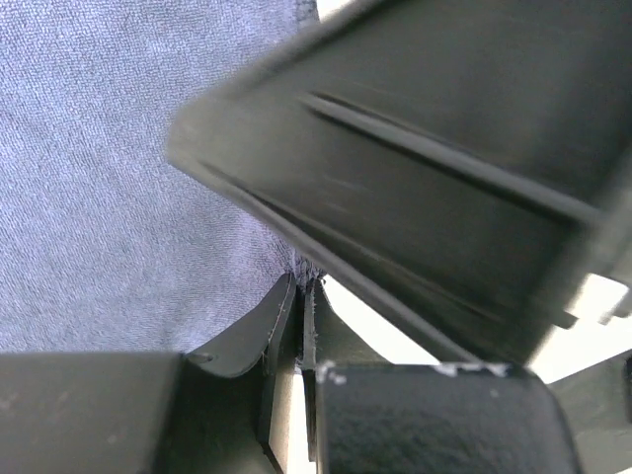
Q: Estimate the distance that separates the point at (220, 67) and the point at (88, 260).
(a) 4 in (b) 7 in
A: a
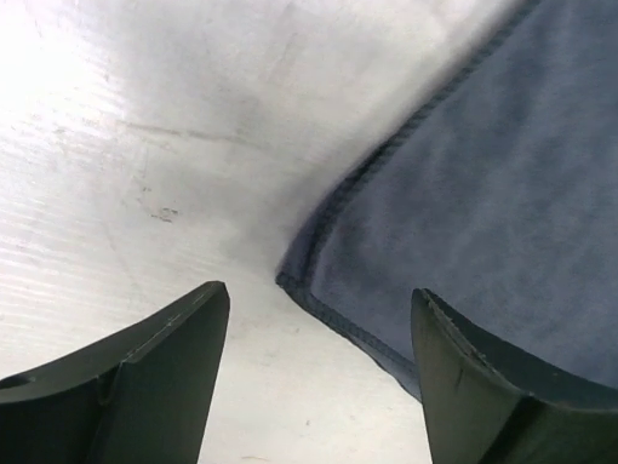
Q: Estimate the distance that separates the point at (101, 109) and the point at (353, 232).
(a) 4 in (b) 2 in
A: a
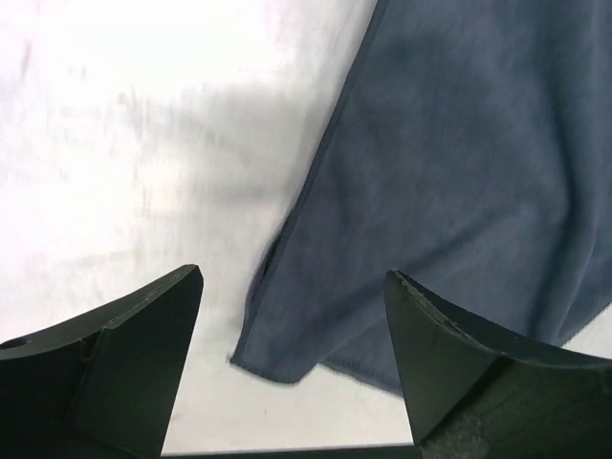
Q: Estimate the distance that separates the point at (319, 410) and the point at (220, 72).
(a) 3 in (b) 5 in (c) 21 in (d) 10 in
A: d
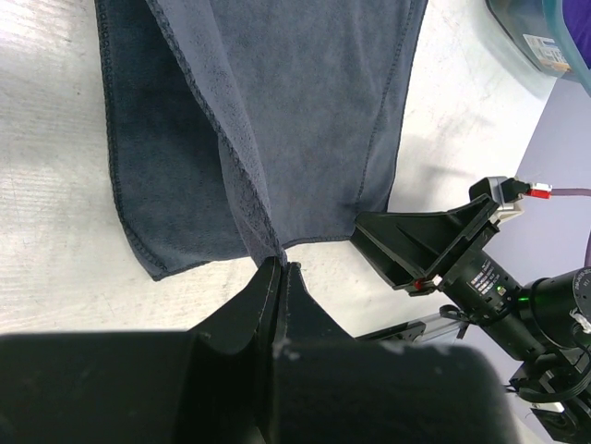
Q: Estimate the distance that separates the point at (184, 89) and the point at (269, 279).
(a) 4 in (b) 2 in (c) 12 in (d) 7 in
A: d
